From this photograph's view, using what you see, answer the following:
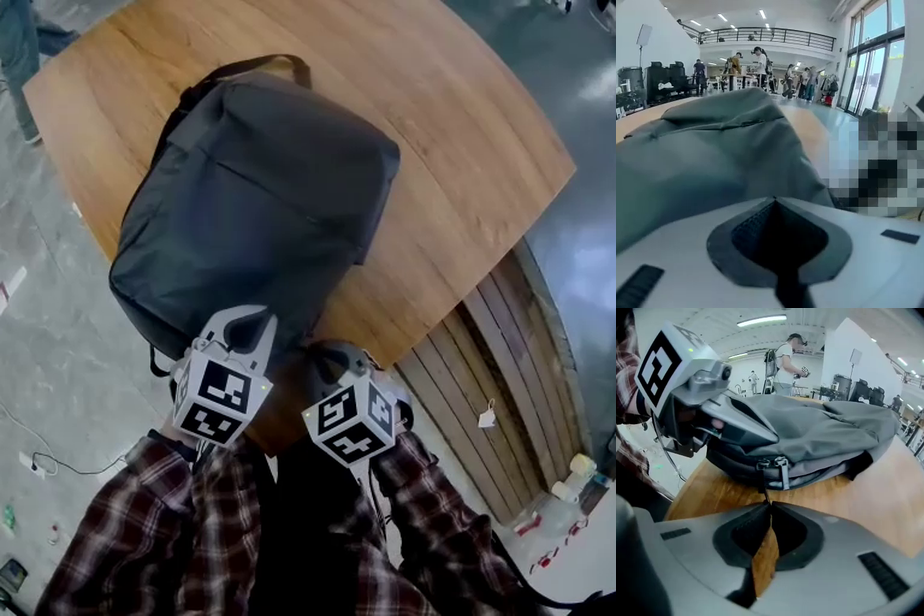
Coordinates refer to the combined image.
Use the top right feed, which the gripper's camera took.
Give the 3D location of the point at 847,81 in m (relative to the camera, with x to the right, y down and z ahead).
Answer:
(3.259, -2.992, 3.858)

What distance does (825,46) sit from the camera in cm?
407.1

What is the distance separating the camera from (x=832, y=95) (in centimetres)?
448.9

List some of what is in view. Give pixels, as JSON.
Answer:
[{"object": "railed balcony", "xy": [767, 34]}, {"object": "white partition wall", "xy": [620, 44]}]

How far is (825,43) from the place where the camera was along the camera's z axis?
13.054 ft

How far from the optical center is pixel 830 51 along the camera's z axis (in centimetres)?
416.8

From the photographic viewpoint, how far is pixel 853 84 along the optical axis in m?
3.358

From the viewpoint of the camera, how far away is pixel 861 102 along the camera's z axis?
10.032ft

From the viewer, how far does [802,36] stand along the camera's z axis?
3.980 meters

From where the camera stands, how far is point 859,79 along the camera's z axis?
3.074m

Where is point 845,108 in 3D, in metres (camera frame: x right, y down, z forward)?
(2.982, -1.725, 3.958)

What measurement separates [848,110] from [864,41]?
105.58 inches
